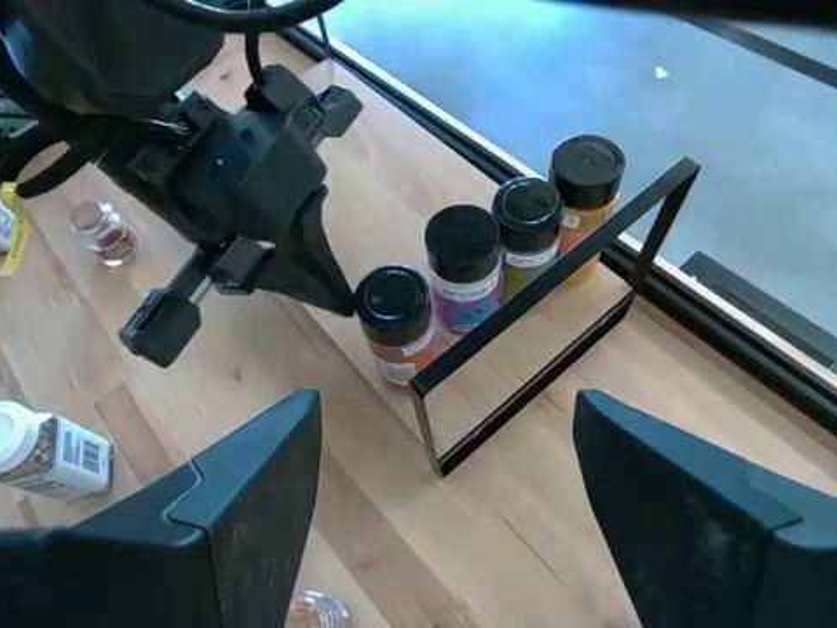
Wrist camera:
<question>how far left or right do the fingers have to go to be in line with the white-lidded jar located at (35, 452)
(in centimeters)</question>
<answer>25.4 centimeters left</answer>
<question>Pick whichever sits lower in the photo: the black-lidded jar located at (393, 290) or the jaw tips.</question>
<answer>the jaw tips</answer>
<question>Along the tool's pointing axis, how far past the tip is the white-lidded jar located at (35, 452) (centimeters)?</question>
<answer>22.3 centimeters</answer>
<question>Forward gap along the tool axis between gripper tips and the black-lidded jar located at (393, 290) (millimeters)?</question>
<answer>217 millimeters</answer>
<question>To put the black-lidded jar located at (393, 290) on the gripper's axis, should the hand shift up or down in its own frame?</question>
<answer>down</answer>
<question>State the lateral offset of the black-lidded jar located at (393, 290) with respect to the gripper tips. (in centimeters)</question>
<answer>1.4 centimeters left</answer>
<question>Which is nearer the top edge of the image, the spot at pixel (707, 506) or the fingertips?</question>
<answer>the fingertips</answer>
